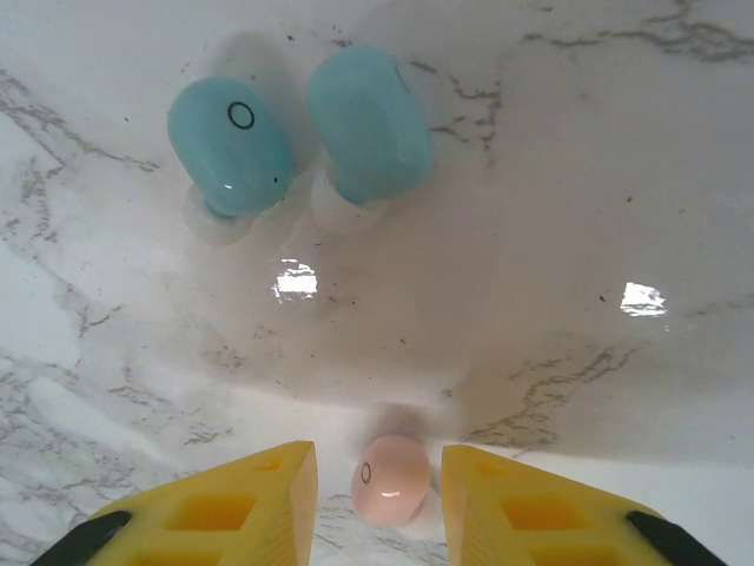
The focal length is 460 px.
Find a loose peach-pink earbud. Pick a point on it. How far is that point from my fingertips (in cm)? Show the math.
Where the fingertips would meet: pixel (383, 458), depth ~ 9.4 cm
Loose peach-pink earbud: pixel (391, 478), depth ~ 9.5 cm
Ahead = object depth - fingertip depth = 9.5 - 9.4 = 0.1 cm
Right of the fingertips ~ 0.2 cm
Down from the fingertips ~ 0.5 cm
Straight-line distance = sqrt(ahead**2 + right**2 + down**2) = sqrt(0.1**2 + 0.2**2 + 0.5**2) = 0.5 cm
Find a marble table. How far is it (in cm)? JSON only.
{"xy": [566, 177], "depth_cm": 7.1}
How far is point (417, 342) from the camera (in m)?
0.091
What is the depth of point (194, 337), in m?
0.104
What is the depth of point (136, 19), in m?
0.074
